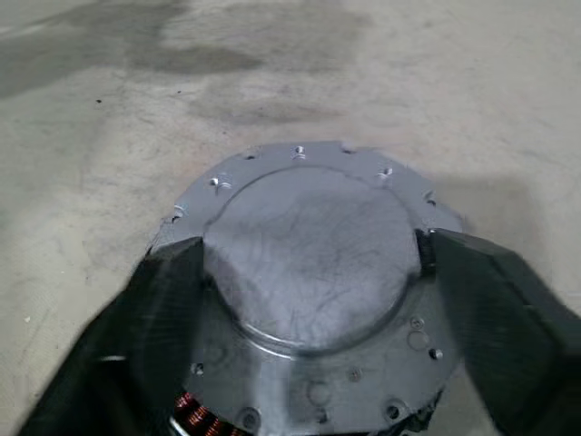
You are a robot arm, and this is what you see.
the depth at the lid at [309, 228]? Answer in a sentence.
The lid at [309, 228] appears at a camera distance of 4.0 inches.
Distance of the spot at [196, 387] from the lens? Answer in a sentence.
By my estimate, the spot at [196, 387] is 3.3 inches from the camera.
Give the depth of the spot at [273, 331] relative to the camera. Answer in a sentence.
In camera coordinates, the spot at [273, 331] has a depth of 3.4 inches.
